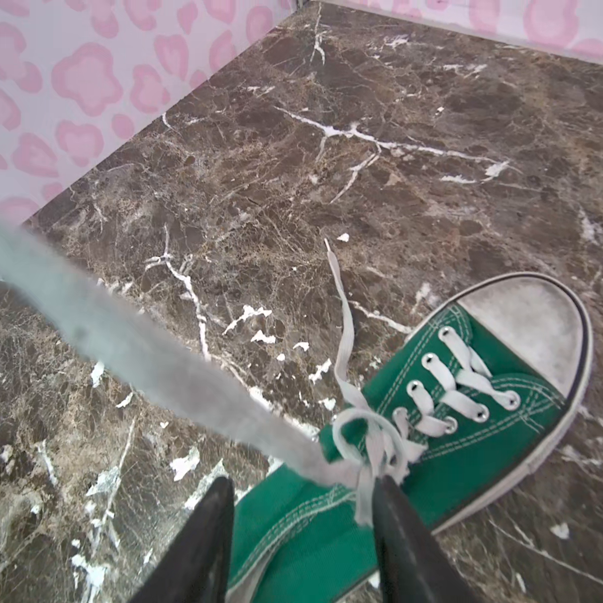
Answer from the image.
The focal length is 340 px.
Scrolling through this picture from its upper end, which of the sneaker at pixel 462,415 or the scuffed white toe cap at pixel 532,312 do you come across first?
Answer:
the scuffed white toe cap
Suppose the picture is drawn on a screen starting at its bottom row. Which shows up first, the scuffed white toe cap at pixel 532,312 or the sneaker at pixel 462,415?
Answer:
the sneaker
